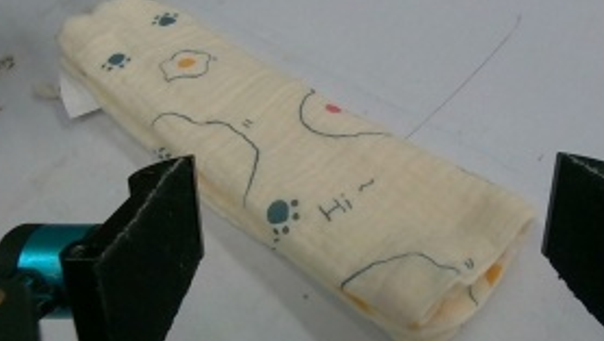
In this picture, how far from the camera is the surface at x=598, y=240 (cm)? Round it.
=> The surface at x=598, y=240 sits 8 centimeters from the camera.
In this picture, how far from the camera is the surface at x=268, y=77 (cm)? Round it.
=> The surface at x=268, y=77 sits 25 centimeters from the camera.
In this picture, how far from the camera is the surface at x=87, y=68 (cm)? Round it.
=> The surface at x=87, y=68 sits 28 centimeters from the camera.
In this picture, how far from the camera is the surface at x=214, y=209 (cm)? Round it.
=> The surface at x=214, y=209 sits 23 centimeters from the camera.
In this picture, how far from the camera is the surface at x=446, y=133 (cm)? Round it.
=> The surface at x=446, y=133 sits 22 centimeters from the camera.
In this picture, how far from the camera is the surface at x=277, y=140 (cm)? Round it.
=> The surface at x=277, y=140 sits 22 centimeters from the camera.
